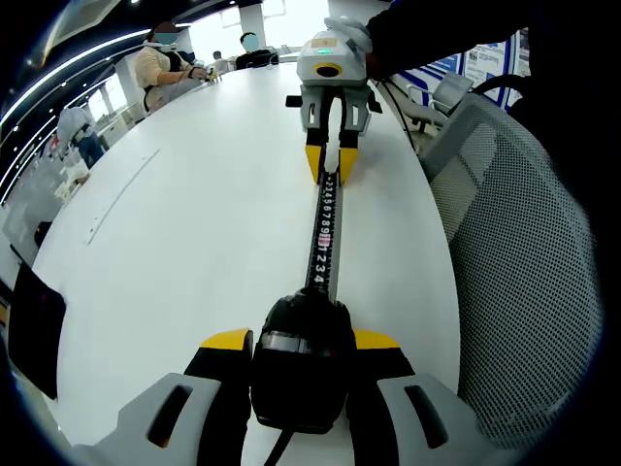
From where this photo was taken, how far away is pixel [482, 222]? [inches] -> 7.0 inches.
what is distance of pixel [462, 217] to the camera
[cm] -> 21.3 centimeters.
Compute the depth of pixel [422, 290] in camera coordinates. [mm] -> 177 millimeters.
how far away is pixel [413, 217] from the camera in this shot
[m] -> 0.227 meters.
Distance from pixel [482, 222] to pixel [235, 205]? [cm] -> 31.2 centimeters.
